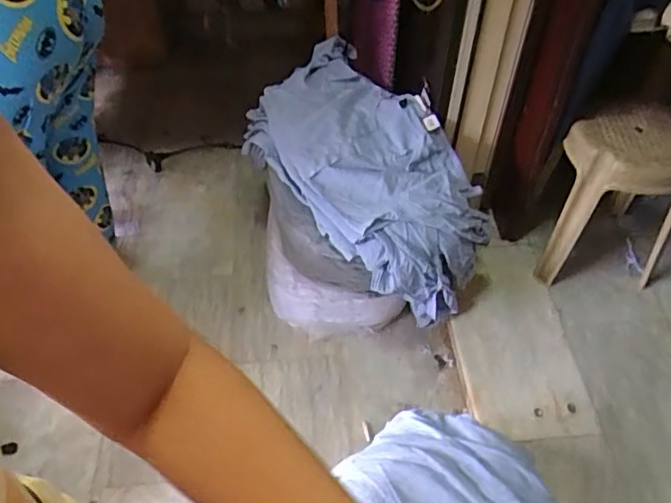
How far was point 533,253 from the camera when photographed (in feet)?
5.562

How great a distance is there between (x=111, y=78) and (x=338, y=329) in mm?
1578

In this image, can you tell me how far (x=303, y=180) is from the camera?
1.395 metres

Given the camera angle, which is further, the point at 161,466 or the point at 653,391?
the point at 653,391

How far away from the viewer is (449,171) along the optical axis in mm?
1480

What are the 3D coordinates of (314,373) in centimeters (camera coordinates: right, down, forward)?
(-4.9, 29.4, 141.0)

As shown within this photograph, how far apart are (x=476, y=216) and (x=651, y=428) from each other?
0.650 metres

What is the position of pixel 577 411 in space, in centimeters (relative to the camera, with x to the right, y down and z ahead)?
(58.9, 39.0, 140.8)

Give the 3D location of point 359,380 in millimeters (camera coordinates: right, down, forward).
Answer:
(60, 318, 1434)

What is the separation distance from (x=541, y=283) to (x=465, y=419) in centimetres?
85.7

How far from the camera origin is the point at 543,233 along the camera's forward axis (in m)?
1.789

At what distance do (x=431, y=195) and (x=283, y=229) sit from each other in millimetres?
374

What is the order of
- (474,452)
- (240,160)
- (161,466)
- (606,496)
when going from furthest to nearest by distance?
(240,160)
(606,496)
(474,452)
(161,466)

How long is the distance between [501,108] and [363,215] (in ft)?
1.813

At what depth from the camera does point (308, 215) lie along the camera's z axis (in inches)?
55.34

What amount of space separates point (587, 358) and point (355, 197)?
766 millimetres

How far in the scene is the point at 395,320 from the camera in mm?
1618

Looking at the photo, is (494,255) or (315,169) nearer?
(315,169)

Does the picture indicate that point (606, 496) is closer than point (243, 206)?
Yes

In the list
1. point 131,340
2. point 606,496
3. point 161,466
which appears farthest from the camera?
point 606,496

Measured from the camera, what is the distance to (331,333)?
1.588m

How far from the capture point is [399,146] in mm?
1466

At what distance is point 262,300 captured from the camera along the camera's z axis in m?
1.751
